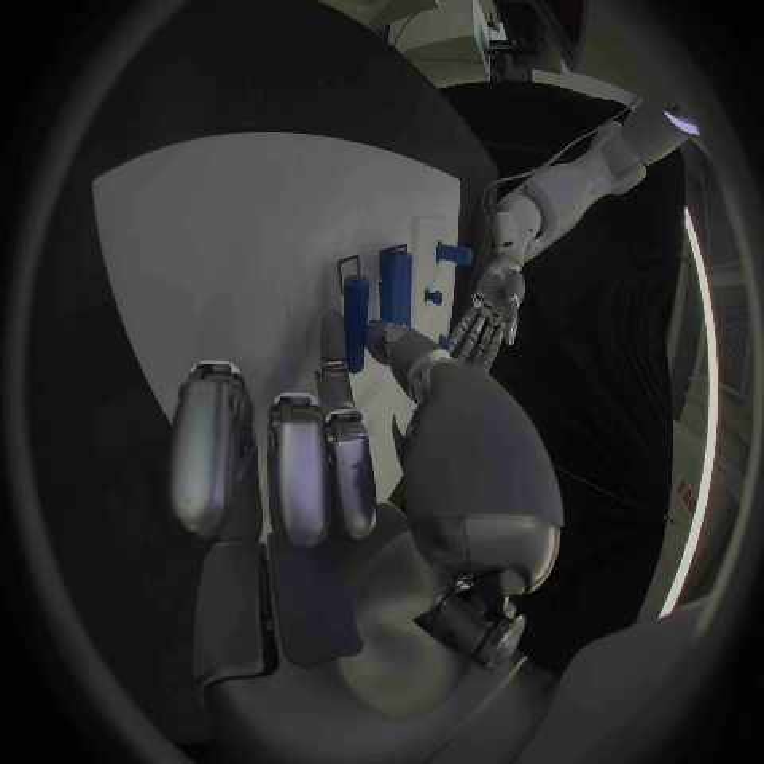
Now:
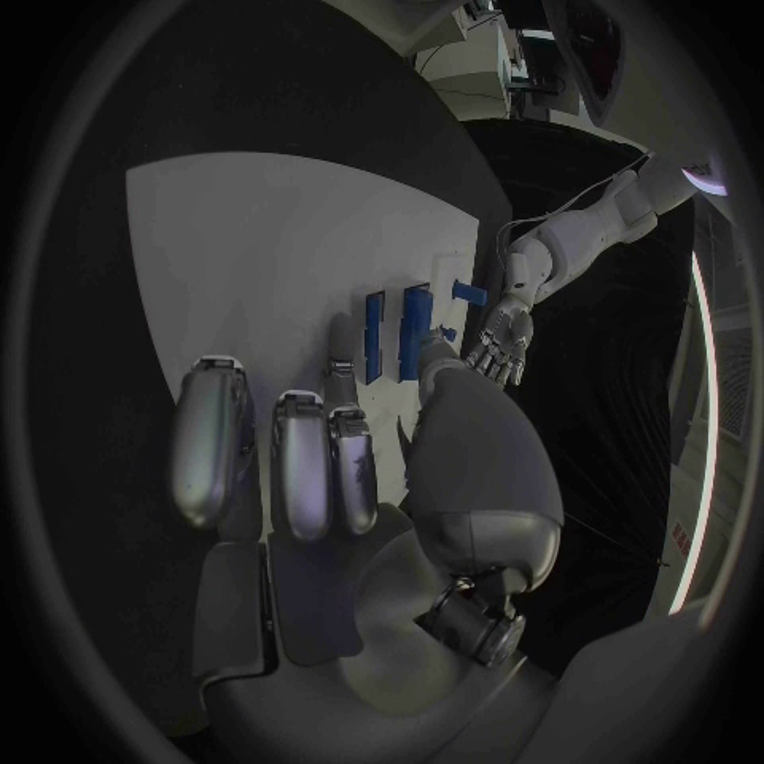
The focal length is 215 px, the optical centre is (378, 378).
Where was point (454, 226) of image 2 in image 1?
[434, 187]
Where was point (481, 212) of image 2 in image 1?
[464, 173]
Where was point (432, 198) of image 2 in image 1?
[405, 159]
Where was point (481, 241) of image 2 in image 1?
[465, 201]
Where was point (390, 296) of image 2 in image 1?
[365, 260]
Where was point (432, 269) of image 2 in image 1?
[411, 231]
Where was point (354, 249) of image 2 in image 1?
[323, 217]
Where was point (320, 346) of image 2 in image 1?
[296, 319]
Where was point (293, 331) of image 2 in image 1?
[266, 307]
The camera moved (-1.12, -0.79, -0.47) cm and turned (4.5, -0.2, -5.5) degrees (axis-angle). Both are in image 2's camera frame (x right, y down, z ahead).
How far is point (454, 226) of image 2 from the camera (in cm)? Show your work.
In image 1: (434, 187)
Lens distortion: too large to triangulate
Depth ≈ 23.8 cm
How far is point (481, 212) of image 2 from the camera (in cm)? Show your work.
In image 1: (464, 173)
Lens distortion: too large to triangulate
Depth ≈ 31.0 cm
